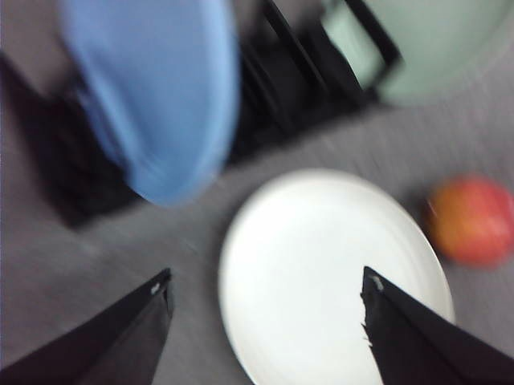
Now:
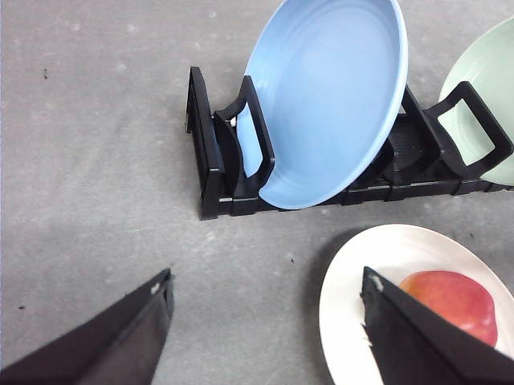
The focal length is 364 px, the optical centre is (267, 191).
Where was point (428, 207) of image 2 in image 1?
[331, 146]
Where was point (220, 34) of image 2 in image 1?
out of view
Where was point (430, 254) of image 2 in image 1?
[334, 201]
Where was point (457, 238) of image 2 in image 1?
[362, 173]
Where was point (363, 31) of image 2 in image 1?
out of view
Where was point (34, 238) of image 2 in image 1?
out of view
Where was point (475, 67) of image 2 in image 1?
out of view
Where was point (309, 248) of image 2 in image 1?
[206, 227]
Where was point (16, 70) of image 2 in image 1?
out of view
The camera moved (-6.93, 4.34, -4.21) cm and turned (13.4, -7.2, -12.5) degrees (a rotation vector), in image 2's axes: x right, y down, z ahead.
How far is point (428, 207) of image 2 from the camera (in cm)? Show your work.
Match in image 1: (331, 146)
Lens distortion: small
Without the rotation = (331, 146) rotated by (-13.4, 7.2, 12.5) degrees = (379, 252)
Disparity in x = 379 - 428 = -49 px
Pixels from centre = 379 - 267 = 112 px
Depth = (focal length * move right - pixels from centre * move ahead) / disparity = (364 * (-6.93) - 112 * (-4.21)) / (-49) = (-2522.52 - (-471.52)) / (-49) = -2051 / (-49) = 41.9 cm
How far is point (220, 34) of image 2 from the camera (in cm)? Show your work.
Match in image 1: out of view, so can't triangulate
Depth ≈ 50.3 cm
